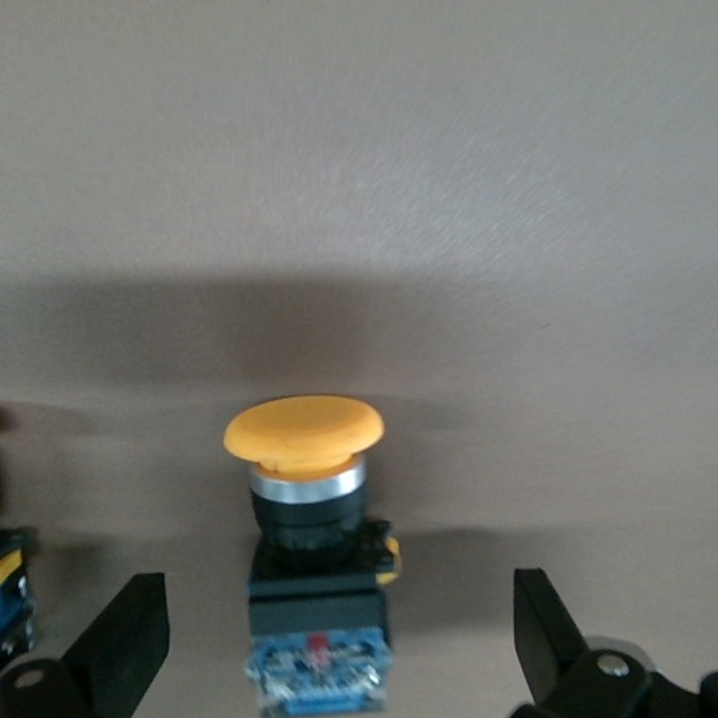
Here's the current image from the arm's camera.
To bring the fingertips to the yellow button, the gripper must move 8 mm to the left, 45 mm up and 11 mm back.
